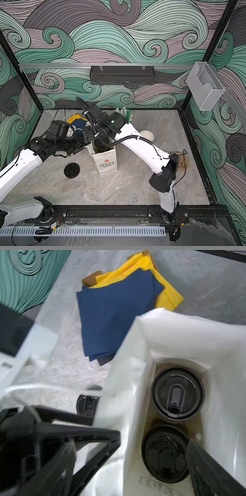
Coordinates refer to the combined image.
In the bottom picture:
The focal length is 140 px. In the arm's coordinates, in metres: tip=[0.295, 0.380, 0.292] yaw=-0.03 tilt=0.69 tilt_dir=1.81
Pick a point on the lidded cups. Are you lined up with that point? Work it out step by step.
Lidded cups: at (177, 394)
Spot straight below the gripper: (151, 412)
Offset right in the picture ≈ 0.052 m
Offset up in the picture ≈ 0.039 m
Picture right, in the arm's axes = (cos(yaw), sin(yaw)) = (cos(-0.03), sin(-0.03)) = (1.000, -0.030)
Picture up, in the arm's axes = (-sin(yaw), cos(yaw)) = (0.030, 1.000)
Move = offset right × picture right + offset up × picture up = 0.052 × (1.000, -0.030) + 0.039 × (0.030, 1.000) = (0.053, 0.037) m
Goal = tip + move = (0.295, 0.380) + (0.053, 0.037) = (0.348, 0.417) m
Distance to move = √(0.053² + 0.037²) = 0.065 m
Lined up (within 0.02 m)? 0.065 ≥ 0.02, so no
